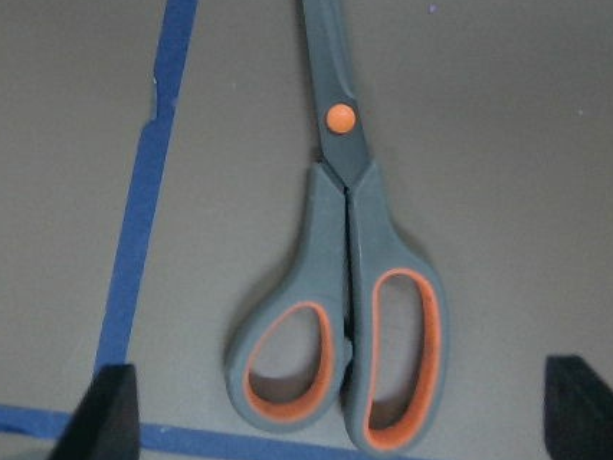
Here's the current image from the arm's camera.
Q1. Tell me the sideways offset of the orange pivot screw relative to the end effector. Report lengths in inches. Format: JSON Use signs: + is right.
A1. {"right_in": 0.2}

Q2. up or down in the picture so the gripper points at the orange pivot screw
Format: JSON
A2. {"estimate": "up"}

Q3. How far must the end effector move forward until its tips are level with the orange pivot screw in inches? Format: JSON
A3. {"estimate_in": 2.8}

